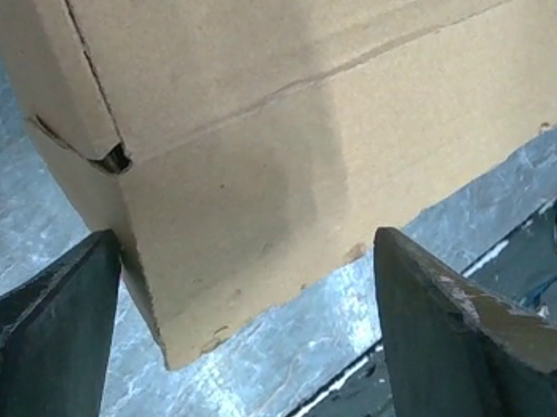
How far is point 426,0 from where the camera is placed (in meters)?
0.157

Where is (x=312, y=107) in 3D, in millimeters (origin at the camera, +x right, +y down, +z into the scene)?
(8, -24, 145)

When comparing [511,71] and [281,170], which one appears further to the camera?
[511,71]

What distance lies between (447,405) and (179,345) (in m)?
0.075

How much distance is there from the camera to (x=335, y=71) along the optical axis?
0.146m

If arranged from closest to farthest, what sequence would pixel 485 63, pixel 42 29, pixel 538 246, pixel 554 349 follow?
pixel 554 349 < pixel 42 29 < pixel 485 63 < pixel 538 246

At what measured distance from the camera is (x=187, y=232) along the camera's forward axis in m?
0.138

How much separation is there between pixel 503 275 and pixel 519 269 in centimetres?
1.7

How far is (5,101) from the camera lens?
193mm

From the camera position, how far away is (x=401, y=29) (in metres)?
0.155

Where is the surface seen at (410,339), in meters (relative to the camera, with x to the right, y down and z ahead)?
(0.023, 0.023, 0.114)

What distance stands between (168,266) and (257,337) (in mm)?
166

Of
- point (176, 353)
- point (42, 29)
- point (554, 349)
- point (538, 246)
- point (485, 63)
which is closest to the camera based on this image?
point (554, 349)

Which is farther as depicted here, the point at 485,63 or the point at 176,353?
the point at 485,63

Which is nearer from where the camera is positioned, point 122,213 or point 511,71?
point 122,213

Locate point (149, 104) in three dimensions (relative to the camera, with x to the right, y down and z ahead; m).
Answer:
(-0.025, -0.020, 0.119)

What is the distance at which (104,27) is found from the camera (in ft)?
0.359

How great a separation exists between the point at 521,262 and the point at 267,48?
337mm

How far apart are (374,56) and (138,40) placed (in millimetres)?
63

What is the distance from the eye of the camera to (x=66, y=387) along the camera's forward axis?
104 millimetres

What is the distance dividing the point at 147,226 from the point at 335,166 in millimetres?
52

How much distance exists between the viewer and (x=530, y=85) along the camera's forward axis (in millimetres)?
201

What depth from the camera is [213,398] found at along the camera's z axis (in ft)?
0.958
